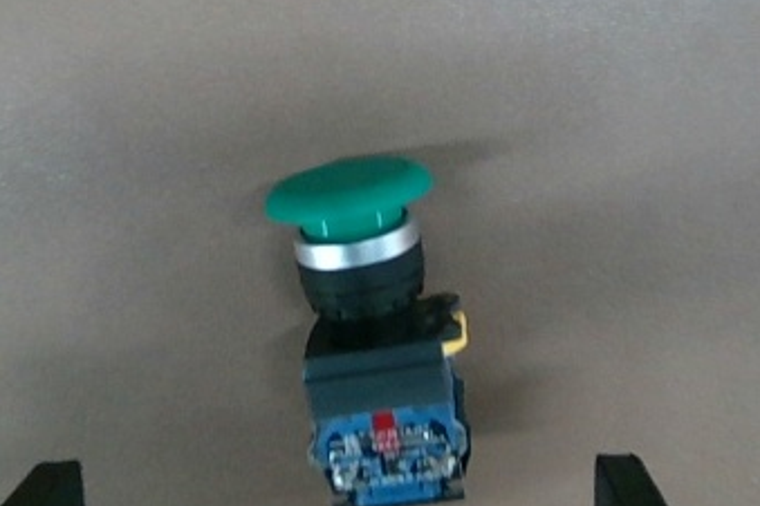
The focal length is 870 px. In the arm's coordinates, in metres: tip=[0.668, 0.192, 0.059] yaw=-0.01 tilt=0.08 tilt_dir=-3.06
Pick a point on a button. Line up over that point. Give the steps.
Button: at (371, 334)
Where the gripper would land: (358, 410)
Gap right in the picture ≈ 0.002 m
Gap up in the picture ≈ 0.016 m
Picture right, in the arm's axes = (cos(yaw), sin(yaw)) = (cos(-0.01), sin(-0.01)) = (1.000, -0.010)
Picture up, in the arm's axes = (-sin(yaw), cos(yaw)) = (0.010, 1.000)
Move = gap right × picture right + gap up × picture up = 0.002 × (1.000, -0.010) + 0.016 × (0.010, 1.000) = (0.002, 0.016) m
Goal = tip + move = (0.668, 0.192) + (0.002, 0.016) = (0.670, 0.208) m
Length of the move = √(0.002² + 0.016²) = 0.016 m
Lined up before the move (within 0.02 m)? 0.016 < 0.02, so yes
